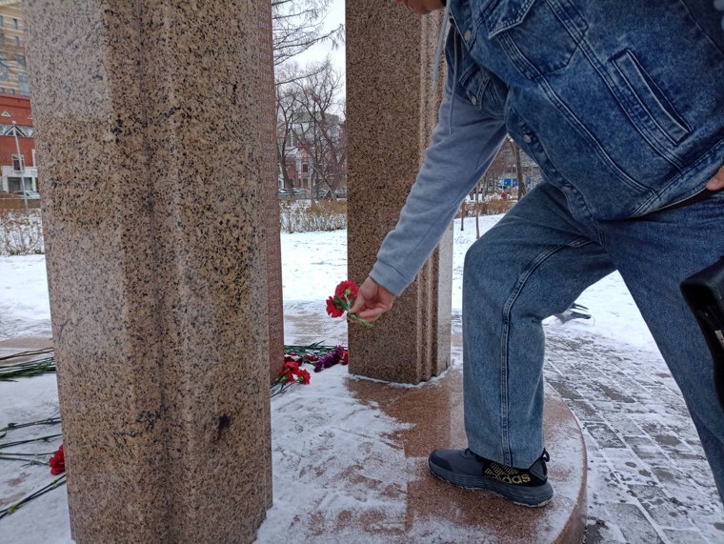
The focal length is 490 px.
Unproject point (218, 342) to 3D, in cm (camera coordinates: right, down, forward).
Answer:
(-39, 19, 134)

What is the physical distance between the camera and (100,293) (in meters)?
1.23

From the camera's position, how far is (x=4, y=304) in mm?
5996

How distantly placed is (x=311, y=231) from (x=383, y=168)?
13.2m

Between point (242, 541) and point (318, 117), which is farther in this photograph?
point (318, 117)

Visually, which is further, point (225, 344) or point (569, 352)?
point (569, 352)

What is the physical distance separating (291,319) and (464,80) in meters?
3.85

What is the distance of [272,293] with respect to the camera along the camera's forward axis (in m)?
3.10

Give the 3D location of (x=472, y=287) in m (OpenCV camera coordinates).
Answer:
(0.38, 0.05, 1.69)

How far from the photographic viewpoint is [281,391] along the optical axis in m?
2.87

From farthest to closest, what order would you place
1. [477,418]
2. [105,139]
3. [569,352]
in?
[569,352] > [477,418] > [105,139]

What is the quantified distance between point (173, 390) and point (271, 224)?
1.86 metres

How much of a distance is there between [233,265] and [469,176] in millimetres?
826

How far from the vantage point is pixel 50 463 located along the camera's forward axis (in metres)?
2.00

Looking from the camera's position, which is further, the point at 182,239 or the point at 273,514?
the point at 273,514

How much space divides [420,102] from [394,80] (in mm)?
203

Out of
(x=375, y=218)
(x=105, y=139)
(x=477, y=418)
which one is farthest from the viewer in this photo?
(x=375, y=218)

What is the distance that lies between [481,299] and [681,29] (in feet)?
3.09

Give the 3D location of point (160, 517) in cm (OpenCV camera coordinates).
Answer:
(-55, 68, 135)

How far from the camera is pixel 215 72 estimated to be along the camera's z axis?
48.9 inches

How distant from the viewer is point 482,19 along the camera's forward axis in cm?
111

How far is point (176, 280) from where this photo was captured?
124 cm

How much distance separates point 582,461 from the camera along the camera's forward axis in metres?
2.04
